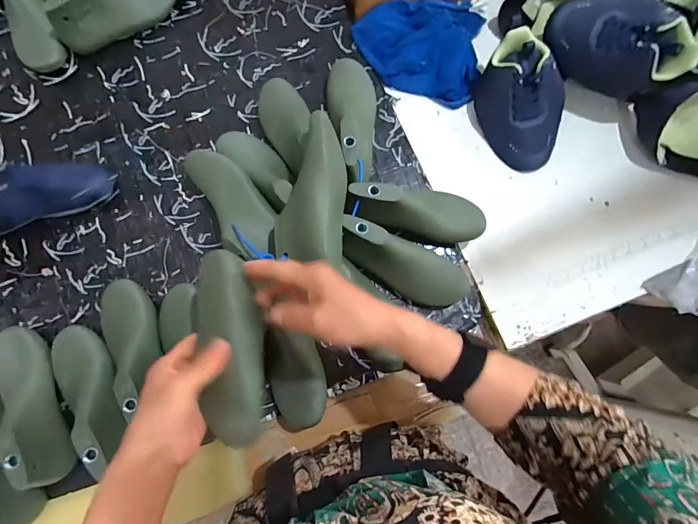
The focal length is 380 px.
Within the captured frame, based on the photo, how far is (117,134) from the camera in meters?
0.548

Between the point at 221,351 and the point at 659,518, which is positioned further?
the point at 221,351

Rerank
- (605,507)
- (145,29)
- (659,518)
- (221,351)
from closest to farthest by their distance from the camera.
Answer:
(659,518)
(605,507)
(221,351)
(145,29)

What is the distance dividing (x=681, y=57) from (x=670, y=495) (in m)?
0.563

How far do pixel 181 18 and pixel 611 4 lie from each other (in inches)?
24.48

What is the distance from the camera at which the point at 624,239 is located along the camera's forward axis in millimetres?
580

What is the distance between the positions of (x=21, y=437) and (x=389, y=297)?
44.6cm

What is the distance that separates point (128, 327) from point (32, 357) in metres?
0.120

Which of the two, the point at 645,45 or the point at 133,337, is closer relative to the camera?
the point at 133,337

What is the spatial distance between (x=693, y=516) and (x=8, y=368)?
0.644m

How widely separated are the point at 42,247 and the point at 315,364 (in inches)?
15.98

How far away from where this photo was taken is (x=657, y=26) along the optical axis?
0.521 metres

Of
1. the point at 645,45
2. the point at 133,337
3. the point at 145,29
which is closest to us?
the point at 133,337

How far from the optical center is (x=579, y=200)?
58.9 cm

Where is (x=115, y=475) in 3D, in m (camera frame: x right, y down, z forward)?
(-0.173, 0.158, 0.273)

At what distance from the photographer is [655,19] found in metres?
0.525

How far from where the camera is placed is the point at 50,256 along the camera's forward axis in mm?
504

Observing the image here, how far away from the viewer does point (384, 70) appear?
23.31 inches

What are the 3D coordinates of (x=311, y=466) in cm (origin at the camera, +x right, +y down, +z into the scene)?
(-3.9, 21.2, 39.1)

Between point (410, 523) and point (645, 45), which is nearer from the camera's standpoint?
point (410, 523)

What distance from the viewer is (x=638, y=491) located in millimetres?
239

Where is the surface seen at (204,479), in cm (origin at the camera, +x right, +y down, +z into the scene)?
(-18.0, 27.1, 46.5)

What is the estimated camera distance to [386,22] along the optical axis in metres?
0.590
